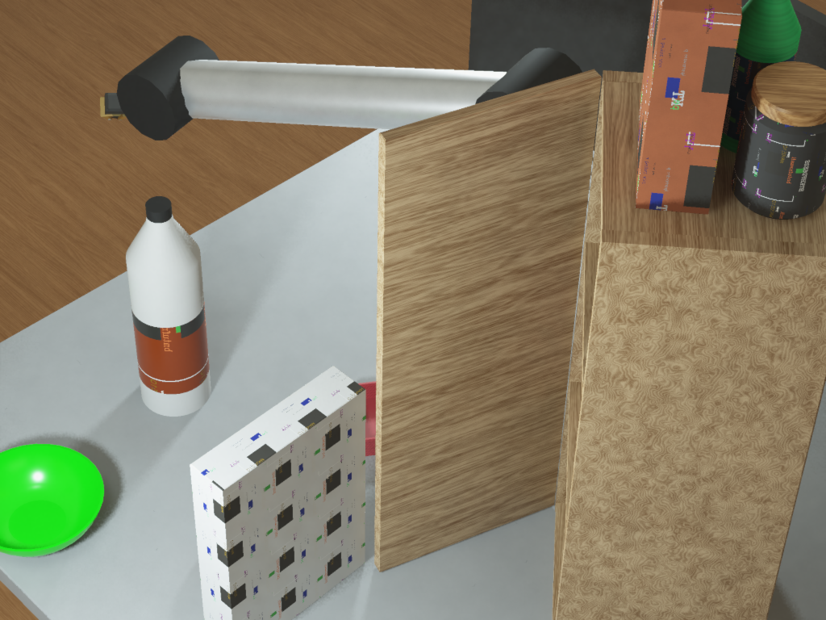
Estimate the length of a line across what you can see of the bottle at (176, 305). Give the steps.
Real size: about 8.6 cm
Edges: (131, 309), (204, 303)
Size in the image = sqrt((204 - 131)^2 + (309 - 303)^2) = 73 px
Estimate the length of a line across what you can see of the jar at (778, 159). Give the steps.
Real size: about 13.7 cm
Edges: (778, 63), (778, 219)
Size in the image = 219 - 63 = 156 px
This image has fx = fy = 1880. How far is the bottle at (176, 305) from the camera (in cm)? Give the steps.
Depth = focal length * real size / size in the image = 1880 * 8.6 / 73 = 221.5 cm
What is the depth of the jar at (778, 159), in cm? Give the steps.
Depth = focal length * real size / size in the image = 1880 * 13.7 / 156 = 165.1 cm
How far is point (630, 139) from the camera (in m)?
1.747
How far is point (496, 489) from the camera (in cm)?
218.0
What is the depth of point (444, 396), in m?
2.024
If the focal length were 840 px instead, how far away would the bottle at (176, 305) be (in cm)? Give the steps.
Depth = focal length * real size / size in the image = 840 * 8.6 / 73 = 99.0 cm
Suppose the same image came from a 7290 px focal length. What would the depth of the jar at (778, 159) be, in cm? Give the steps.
Depth = focal length * real size / size in the image = 7290 * 13.7 / 156 = 640.2 cm
